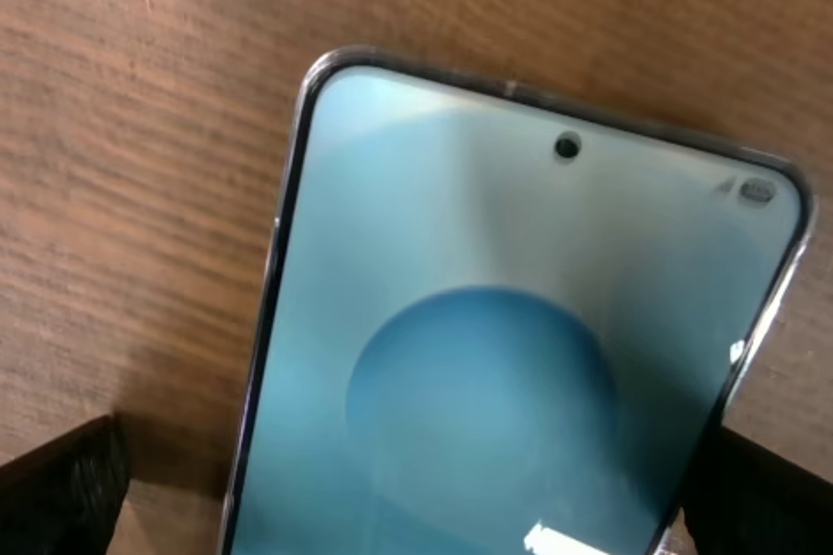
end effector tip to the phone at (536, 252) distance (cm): 4.0
